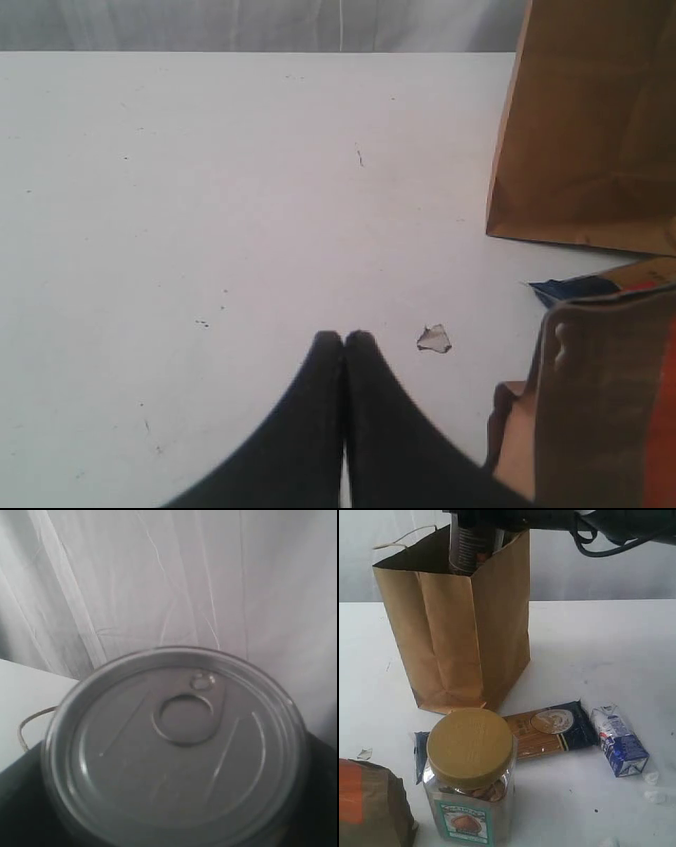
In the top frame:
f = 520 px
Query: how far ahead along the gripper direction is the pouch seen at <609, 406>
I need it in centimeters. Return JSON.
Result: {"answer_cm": 1.6}
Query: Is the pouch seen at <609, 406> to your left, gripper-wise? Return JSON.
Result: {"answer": false}
